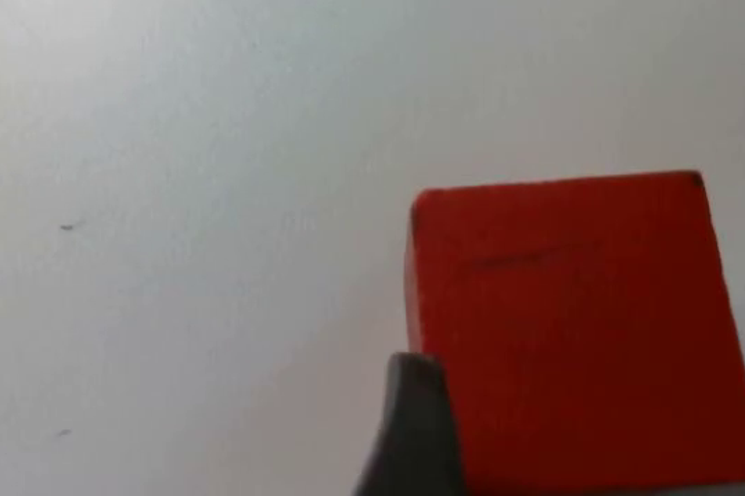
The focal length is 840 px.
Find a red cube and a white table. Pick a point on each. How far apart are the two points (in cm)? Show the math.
Red cube: pixel (567, 316), depth ≈ 12.8 cm
White table: pixel (151, 108), depth ≈ 20.9 cm
Difference in the image plane ≈ 8.8 cm
Depth difference = 20.9 - 12.8 = 8.1 cm
Total distance = √(difference in the image plane² + depth difference²) = √(8.8² + 8.1²) = 12.0 cm
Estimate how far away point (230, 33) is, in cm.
21.6
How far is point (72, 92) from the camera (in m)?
0.21
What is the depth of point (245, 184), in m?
0.20
